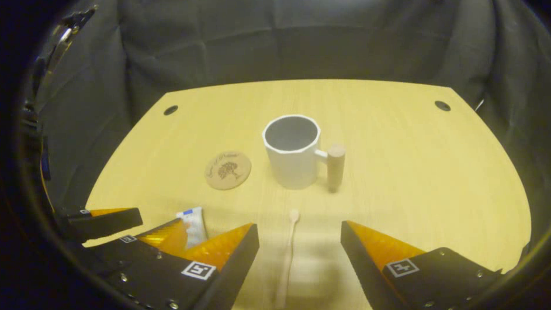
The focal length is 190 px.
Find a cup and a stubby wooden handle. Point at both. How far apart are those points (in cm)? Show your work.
Cup: at (293, 152), depth ≈ 21.8 cm
Stubby wooden handle: at (335, 166), depth ≈ 22.5 cm
Gap across the image ≈ 5.4 cm
Depth gap = 22.5 − 21.8 = 0.7 cm
Distance = √(gap across the image² + depth gap²) = √(5.4² + 0.7²) = 5.4 cm
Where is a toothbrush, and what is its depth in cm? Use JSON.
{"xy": [284, 285], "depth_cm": 18.7}
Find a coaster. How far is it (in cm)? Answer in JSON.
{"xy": [228, 170], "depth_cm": 32.0}
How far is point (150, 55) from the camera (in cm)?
61.6
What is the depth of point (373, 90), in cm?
51.8
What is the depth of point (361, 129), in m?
0.40
